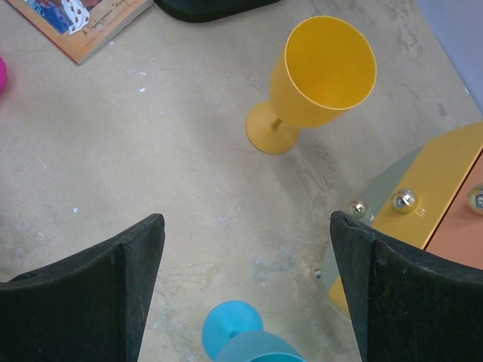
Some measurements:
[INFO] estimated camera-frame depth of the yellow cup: 30 cm
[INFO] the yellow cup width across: 8 cm
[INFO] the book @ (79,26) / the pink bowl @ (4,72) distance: 10 cm
